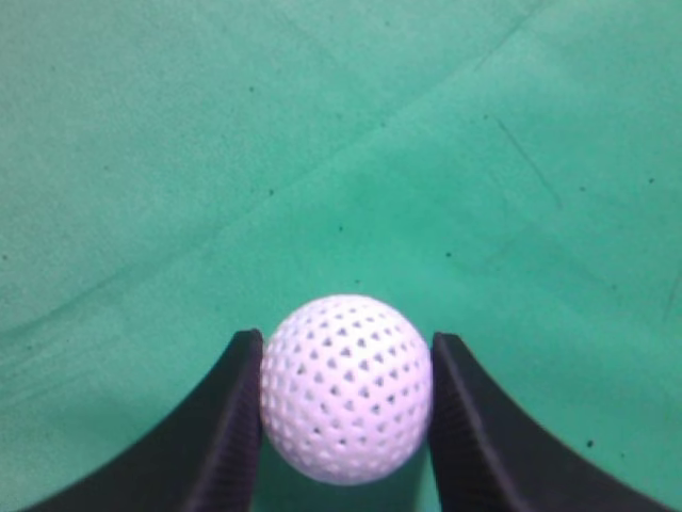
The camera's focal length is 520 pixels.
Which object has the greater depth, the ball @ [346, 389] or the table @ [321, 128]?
the table

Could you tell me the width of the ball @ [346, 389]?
0.034 metres

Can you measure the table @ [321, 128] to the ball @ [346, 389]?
0.074 metres

